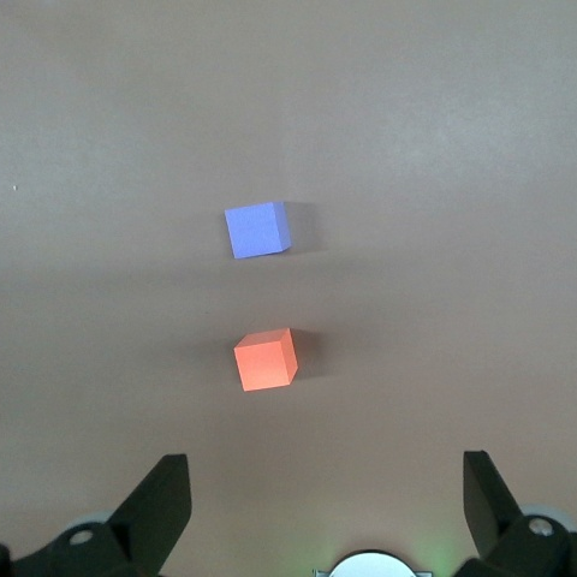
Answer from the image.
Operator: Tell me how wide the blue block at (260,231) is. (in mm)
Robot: 72 mm.
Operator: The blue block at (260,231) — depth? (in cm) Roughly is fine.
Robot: 56 cm.
